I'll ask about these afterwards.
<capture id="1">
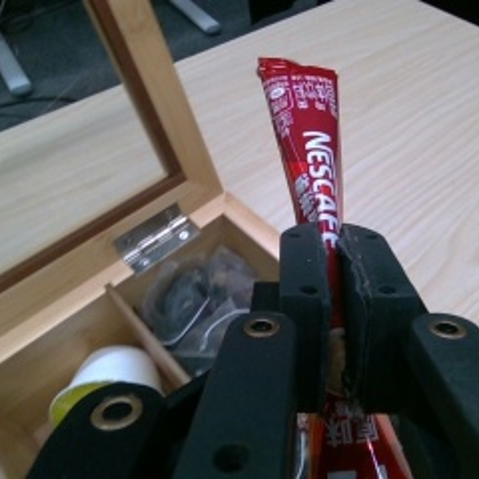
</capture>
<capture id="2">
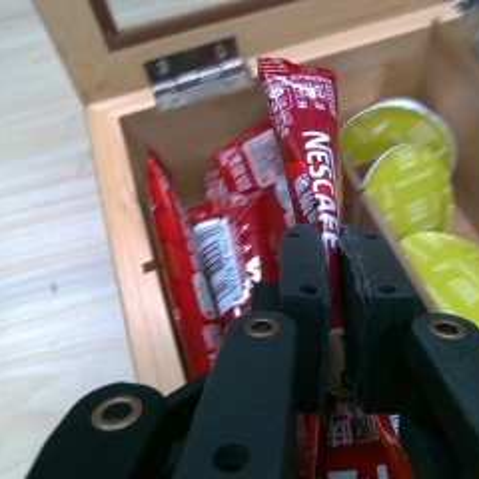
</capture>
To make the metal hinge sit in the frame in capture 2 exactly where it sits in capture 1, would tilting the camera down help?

No.

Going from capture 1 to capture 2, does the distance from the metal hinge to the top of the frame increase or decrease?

Decrease.

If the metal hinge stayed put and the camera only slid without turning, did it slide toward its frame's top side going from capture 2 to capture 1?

Yes.

